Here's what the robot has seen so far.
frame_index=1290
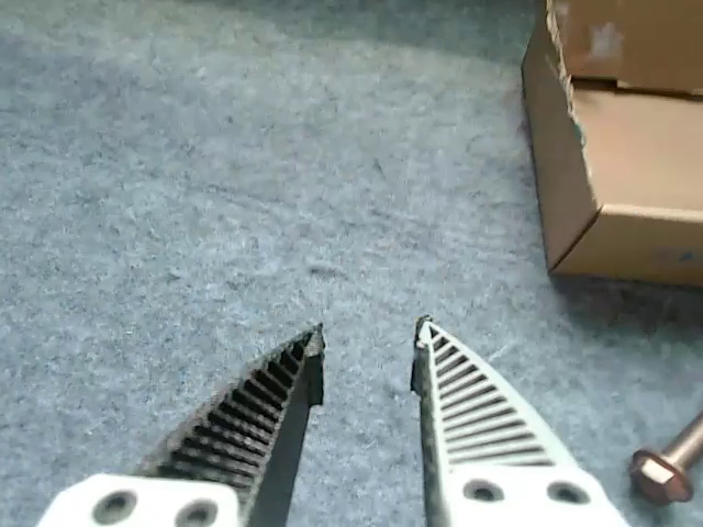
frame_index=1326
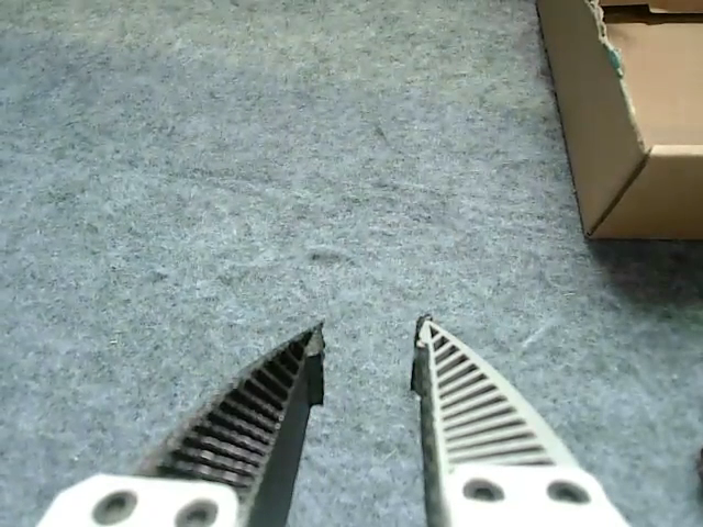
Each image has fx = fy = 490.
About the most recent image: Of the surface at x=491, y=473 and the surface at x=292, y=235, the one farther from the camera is the surface at x=292, y=235.
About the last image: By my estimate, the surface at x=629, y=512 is six inches from the camera.
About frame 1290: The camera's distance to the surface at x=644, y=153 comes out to ten inches.
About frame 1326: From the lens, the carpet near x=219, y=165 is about nine inches away.
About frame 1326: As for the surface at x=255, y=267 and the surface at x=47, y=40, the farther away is the surface at x=47, y=40.
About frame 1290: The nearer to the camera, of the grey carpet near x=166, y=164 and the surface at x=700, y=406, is the surface at x=700, y=406.
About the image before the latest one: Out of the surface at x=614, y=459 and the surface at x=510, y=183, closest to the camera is the surface at x=614, y=459.
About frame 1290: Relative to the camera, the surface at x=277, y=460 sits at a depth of four inches.
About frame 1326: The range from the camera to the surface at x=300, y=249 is eight inches.
